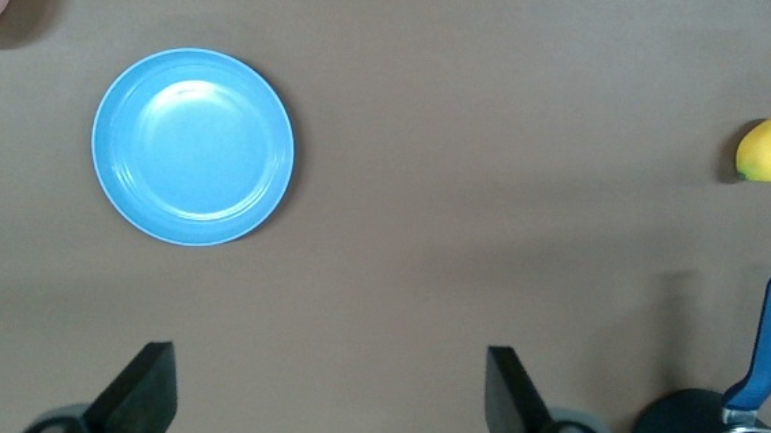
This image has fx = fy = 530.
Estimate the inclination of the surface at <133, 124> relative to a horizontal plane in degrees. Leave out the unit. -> 13
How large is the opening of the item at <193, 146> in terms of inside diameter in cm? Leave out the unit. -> 18.6
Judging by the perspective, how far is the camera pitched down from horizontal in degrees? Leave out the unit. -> 76
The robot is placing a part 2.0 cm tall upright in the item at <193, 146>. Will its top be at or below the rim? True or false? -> false
